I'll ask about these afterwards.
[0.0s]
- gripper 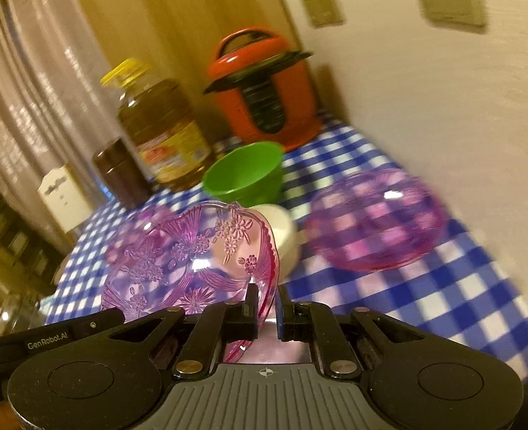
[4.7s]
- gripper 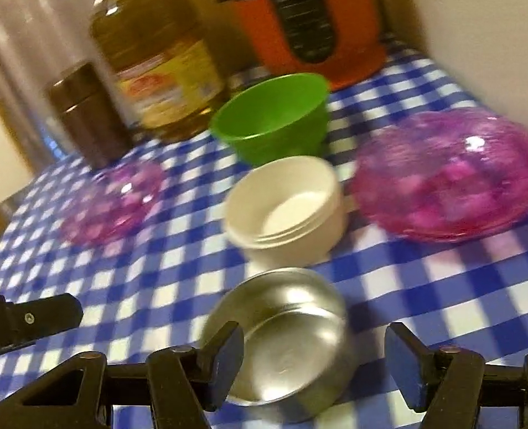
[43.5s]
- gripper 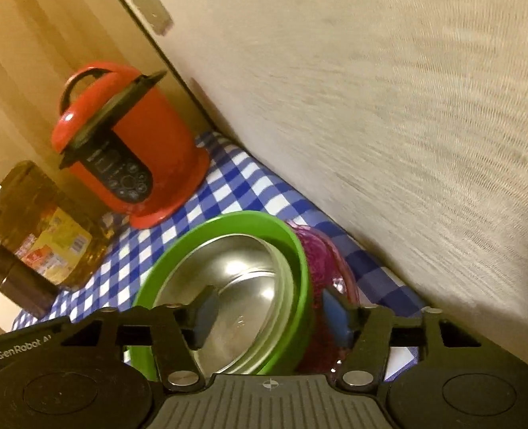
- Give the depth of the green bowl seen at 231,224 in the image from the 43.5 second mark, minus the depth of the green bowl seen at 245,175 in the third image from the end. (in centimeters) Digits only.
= -28.1
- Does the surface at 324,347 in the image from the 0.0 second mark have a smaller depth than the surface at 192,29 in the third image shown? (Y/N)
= Y
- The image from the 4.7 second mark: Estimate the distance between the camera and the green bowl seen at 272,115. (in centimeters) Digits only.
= 55.4
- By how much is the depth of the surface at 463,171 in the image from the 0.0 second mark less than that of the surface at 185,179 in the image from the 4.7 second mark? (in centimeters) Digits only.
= 34.2
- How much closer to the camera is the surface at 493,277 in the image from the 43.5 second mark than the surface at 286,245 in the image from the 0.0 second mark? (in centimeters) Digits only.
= 20.9
